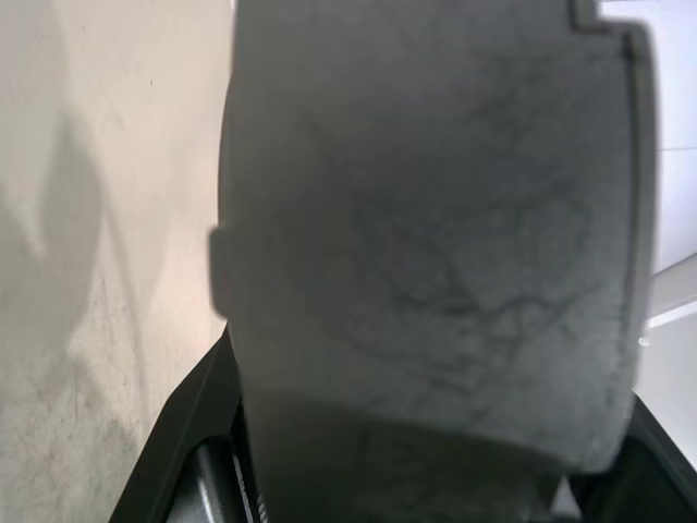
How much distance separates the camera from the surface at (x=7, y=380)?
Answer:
134 mm or so.
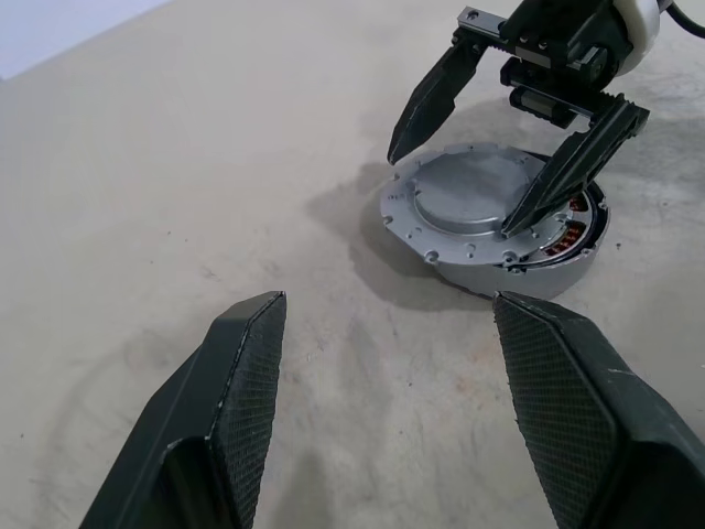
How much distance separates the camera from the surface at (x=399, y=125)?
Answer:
231 mm or so.
